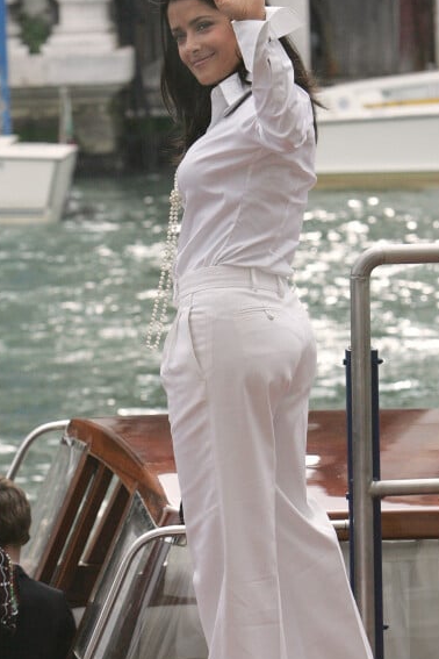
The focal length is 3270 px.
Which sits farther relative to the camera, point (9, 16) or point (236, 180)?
point (9, 16)

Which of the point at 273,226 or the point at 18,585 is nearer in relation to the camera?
the point at 273,226

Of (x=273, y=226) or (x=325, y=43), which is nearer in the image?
(x=273, y=226)

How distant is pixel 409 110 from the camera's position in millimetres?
41352

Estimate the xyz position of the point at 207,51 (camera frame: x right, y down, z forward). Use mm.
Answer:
(-21, -467, 5496)

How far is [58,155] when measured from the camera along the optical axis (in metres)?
36.8

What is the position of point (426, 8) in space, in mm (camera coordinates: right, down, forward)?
(3073, -4752, 48417)

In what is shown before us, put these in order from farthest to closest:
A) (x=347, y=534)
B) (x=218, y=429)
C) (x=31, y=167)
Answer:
1. (x=31, y=167)
2. (x=347, y=534)
3. (x=218, y=429)

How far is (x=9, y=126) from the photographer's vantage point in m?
40.2

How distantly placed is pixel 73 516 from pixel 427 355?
1788cm

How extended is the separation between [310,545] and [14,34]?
38625 millimetres

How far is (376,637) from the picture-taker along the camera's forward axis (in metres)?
6.40

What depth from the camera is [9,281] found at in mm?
33316

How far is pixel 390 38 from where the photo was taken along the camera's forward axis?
159 ft

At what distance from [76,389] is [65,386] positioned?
0.94ft

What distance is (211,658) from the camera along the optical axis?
17.8 feet

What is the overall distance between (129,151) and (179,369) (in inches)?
1562

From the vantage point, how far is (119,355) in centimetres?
2753

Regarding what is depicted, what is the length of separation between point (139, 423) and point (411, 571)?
6.72 ft

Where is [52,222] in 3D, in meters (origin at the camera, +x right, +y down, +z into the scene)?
(-1.93, -1.23, 37.73)

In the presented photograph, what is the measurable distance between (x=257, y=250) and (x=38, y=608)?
2411mm

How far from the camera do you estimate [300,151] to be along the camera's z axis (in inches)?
212

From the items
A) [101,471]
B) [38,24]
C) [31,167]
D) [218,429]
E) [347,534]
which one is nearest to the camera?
[218,429]
